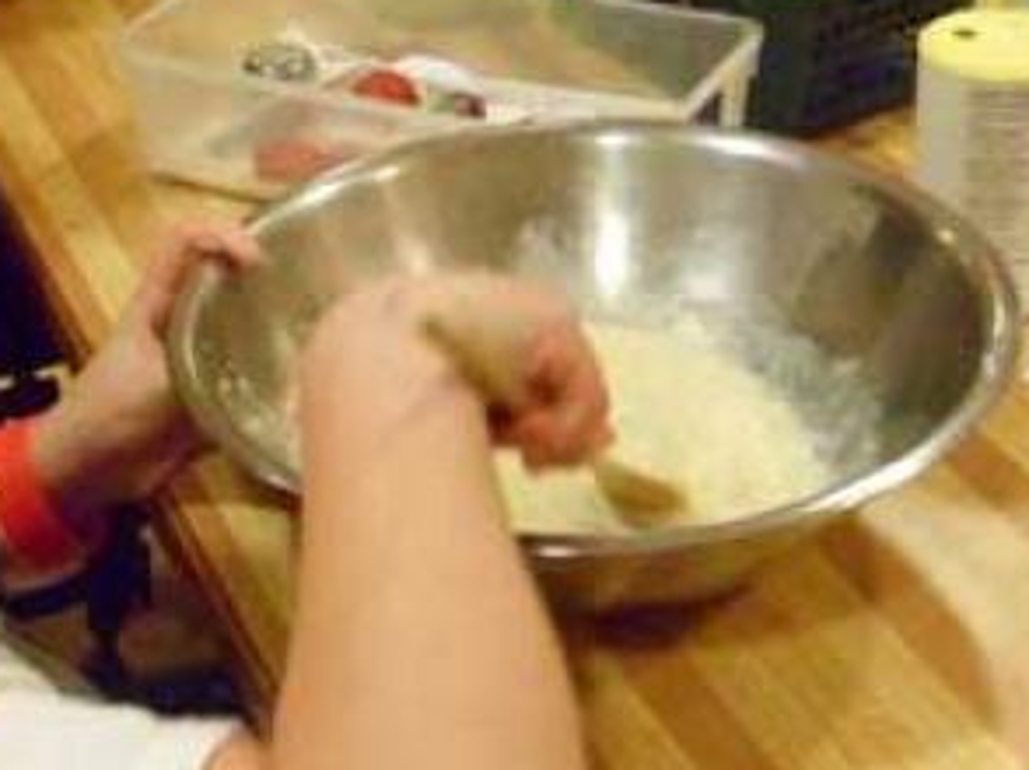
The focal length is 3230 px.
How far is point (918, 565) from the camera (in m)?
1.327
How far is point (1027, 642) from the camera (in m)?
1.286
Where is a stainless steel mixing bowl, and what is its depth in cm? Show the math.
Position in the image: (663, 264)
Endpoints: (194, 278), (1020, 327)
Apparent size = sqrt((1020 - 194)^2 + (327 - 278)^2) = 827 px
Physical size ≈ 36.7 cm
Distance from the camera = focal length * physical size / apparent size = 3230 * 36.7 / 827 = 143.3 cm
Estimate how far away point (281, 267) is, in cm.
142.8
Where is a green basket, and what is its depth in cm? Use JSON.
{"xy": [796, 22], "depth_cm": 156.0}
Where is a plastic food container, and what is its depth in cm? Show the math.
Position in the image: (418, 26)
Endpoints: (124, 68), (754, 47)
Apparent size = sqrt((754 - 124)^2 + (68 - 47)^2) = 630 px
Physical size ≈ 31.5 cm
Distance from the camera = focal length * physical size / apparent size = 3230 * 31.5 / 630 = 161.5 cm
